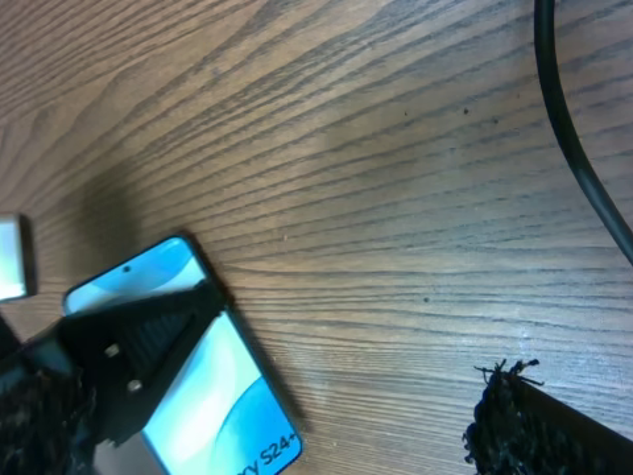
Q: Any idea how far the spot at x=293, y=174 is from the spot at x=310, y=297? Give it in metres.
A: 0.069 m.
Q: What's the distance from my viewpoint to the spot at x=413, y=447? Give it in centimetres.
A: 25.1 cm.
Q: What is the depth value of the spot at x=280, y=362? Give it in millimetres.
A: 267 mm.
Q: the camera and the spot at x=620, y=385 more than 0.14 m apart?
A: Yes.
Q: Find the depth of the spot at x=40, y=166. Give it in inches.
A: 11.2 in.
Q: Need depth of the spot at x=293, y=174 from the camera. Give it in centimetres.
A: 20.6 cm.
